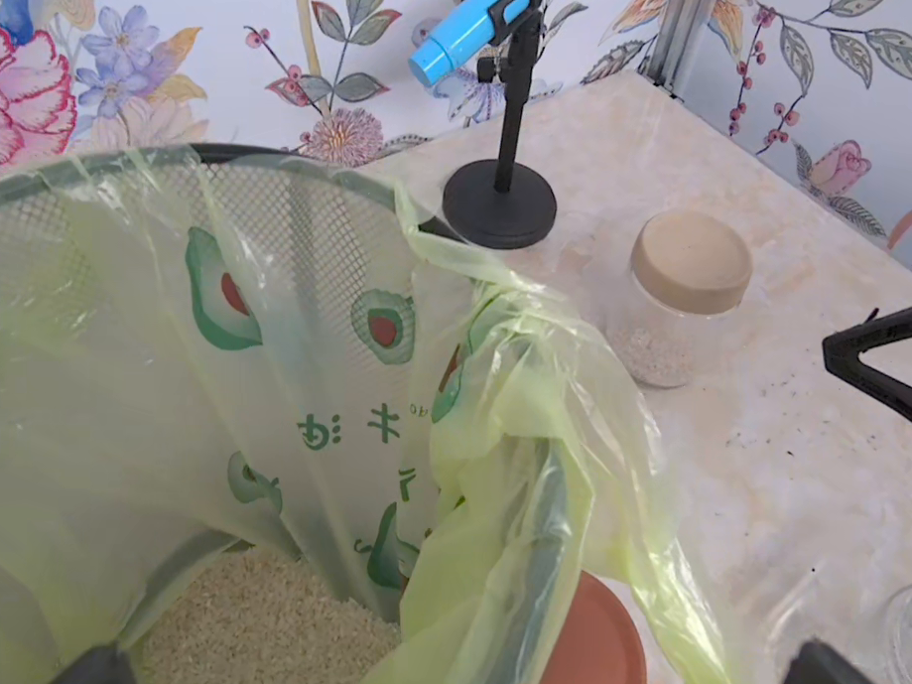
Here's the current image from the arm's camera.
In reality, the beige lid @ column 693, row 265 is 8.1 centimeters wide.
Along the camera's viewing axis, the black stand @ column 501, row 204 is 64.3 centimeters out.
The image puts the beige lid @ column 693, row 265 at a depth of 46.6 centimeters.
